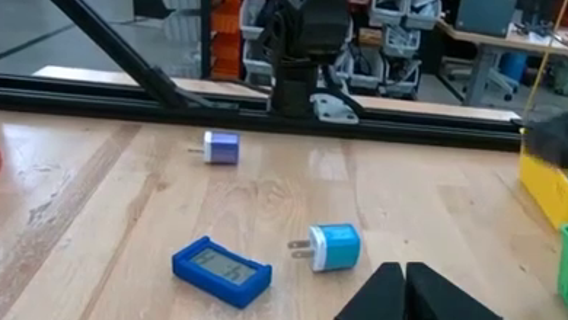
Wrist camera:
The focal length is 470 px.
nearer of the spot at pixel 223,252 and the spot at pixel 80,45: spot at pixel 223,252
d(the spot at pixel 223,252, the spot at pixel 152,122) (inches): 11.4
the spot at pixel 12,51 camera distance (inches): 139.5
the spot at pixel 152,122 distance to camera (inches): 23.4
distance camera to the spot at pixel 275,60 (inches): 22.6
